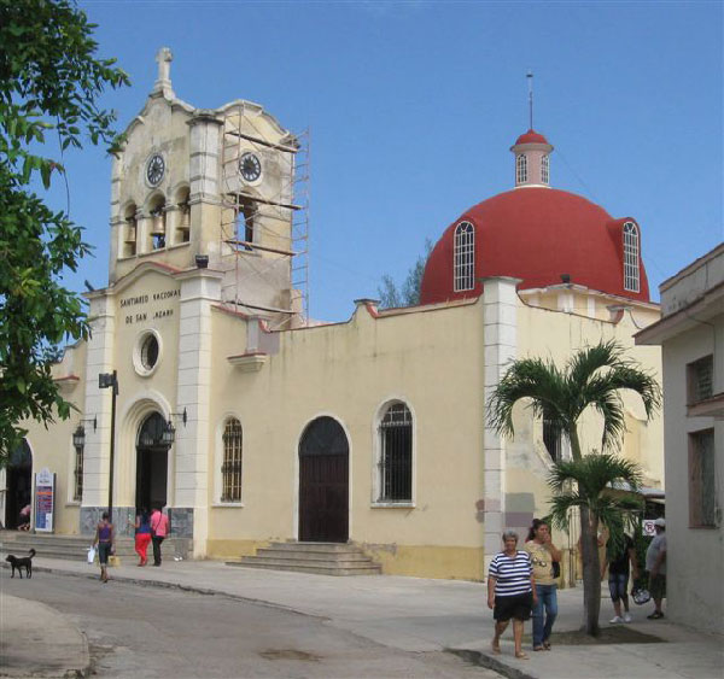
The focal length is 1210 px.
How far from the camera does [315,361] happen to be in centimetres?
2884

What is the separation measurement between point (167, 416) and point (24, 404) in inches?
825

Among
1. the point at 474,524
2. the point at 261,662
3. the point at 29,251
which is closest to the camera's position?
the point at 29,251

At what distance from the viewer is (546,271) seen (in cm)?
3033

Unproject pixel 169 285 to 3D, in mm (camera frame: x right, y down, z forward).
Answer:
(-5203, -1468, 32781)

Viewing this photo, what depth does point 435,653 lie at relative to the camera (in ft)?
47.5

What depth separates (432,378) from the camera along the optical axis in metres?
26.4

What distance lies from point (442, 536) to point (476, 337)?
429 centimetres

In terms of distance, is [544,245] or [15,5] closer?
[15,5]

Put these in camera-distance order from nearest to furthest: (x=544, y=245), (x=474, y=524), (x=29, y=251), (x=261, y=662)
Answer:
(x=29, y=251) < (x=261, y=662) < (x=474, y=524) < (x=544, y=245)

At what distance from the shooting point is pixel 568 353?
88.3ft

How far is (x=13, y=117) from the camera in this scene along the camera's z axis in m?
10.4

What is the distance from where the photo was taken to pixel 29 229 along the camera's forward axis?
11.0 m

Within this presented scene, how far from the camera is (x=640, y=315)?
31.4 m

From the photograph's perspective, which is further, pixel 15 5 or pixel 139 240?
pixel 139 240

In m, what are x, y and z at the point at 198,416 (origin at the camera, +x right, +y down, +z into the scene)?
(-4.22, 1.99, 31.27)

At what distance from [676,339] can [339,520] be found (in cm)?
1243

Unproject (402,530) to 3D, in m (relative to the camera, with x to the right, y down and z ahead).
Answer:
(0.89, 4.18, 26.56)

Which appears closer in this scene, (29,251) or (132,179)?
(29,251)

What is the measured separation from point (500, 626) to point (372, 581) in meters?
11.4

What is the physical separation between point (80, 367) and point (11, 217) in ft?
83.7

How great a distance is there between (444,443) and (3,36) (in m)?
16.6

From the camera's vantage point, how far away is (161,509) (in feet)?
109
